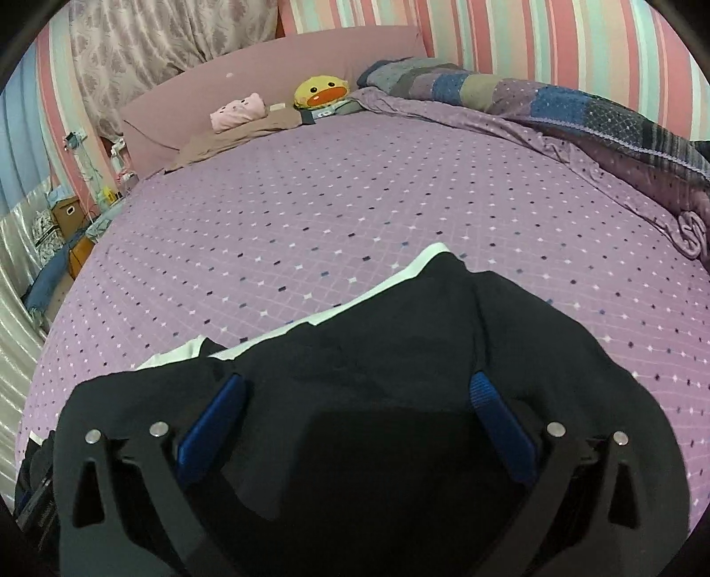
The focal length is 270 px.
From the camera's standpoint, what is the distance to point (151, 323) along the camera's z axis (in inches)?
11.43

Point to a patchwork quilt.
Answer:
(554, 102)

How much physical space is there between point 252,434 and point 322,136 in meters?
0.912

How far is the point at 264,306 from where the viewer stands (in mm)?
279

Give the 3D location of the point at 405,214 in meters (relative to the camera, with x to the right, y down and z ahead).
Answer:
(0.069, -0.111, 0.361)

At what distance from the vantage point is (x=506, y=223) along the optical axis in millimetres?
321

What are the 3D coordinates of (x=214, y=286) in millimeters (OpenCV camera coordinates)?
(-179, -12, 318)

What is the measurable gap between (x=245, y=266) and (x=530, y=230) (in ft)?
1.249

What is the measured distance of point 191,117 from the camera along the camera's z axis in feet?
3.518

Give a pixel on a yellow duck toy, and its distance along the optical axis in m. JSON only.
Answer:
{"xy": [321, 90], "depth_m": 1.091}

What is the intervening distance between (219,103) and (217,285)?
1.391m

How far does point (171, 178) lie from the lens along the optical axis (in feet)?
2.889

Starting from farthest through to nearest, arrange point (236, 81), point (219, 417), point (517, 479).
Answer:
point (236, 81)
point (219, 417)
point (517, 479)

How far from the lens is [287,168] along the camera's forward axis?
1.967 ft

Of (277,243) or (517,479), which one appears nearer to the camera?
(517,479)

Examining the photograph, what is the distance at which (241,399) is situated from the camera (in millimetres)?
110

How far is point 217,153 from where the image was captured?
0.988 meters

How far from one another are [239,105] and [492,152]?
122.2 cm

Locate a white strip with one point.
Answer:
[381,286]

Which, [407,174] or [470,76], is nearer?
[407,174]
